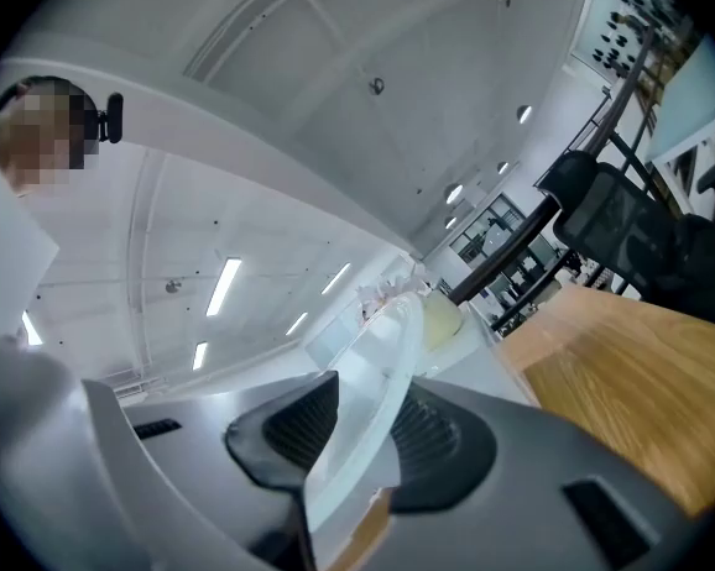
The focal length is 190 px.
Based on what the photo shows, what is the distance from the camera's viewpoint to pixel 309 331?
6.239 m

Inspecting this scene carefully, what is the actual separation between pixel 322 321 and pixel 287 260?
3097 mm

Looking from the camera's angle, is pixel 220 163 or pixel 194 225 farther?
pixel 194 225

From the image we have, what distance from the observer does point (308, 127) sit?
5.414 feet

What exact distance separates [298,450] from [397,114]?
3092mm

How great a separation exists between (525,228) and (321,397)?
89.2cm

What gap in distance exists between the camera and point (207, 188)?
168.1 cm

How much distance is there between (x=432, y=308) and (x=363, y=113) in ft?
8.390

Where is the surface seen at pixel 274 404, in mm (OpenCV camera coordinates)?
(-34, 49, 66)

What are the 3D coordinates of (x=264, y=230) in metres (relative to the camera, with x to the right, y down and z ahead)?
(-1.433, -0.838, 2.647)

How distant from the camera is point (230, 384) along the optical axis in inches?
154.03

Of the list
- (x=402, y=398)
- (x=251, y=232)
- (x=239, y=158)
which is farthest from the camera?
(x=251, y=232)

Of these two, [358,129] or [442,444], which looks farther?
[358,129]

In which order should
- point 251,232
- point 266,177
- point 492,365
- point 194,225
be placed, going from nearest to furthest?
point 492,365 → point 266,177 → point 194,225 → point 251,232

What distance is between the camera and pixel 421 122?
223.4 cm

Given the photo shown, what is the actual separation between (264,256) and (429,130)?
352.0 centimetres

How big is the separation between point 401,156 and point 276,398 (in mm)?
3421

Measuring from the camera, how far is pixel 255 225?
2.490m

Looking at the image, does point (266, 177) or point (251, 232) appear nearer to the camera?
point (266, 177)

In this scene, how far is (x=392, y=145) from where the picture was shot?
2.361 metres

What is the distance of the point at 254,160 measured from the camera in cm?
80.2

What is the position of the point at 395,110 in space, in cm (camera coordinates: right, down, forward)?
(48.2, -231.0, 189.3)

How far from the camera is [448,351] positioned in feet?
0.820
